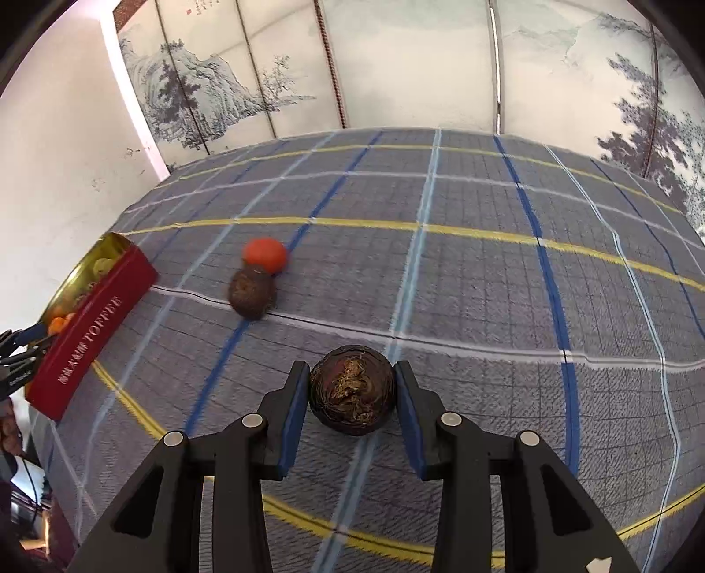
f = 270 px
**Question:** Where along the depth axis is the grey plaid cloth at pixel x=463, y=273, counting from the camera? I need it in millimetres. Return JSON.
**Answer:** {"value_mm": 175}

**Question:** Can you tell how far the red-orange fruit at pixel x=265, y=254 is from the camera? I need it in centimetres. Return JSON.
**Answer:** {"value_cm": 19.1}

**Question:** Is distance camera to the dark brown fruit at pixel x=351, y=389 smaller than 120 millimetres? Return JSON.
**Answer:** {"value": true}

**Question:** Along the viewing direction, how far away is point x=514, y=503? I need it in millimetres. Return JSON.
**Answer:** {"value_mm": 45}

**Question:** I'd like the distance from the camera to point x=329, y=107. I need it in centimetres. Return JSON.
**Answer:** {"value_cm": 75.9}

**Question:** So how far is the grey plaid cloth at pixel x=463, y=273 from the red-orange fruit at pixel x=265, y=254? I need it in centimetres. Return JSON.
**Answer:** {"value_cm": 14.2}

